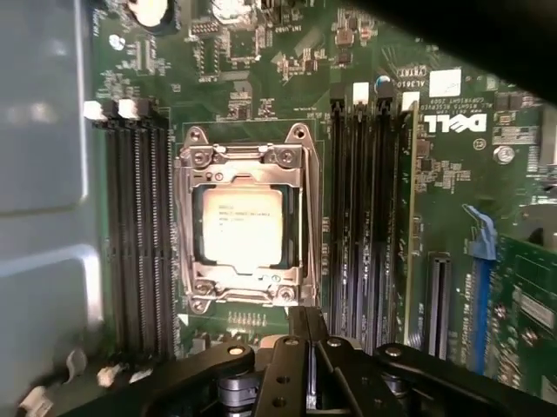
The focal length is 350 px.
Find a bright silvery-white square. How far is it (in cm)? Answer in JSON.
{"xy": [446, 82], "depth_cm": 15.5}
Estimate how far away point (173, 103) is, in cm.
18.3
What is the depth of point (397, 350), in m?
0.11
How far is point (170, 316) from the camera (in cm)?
19.5
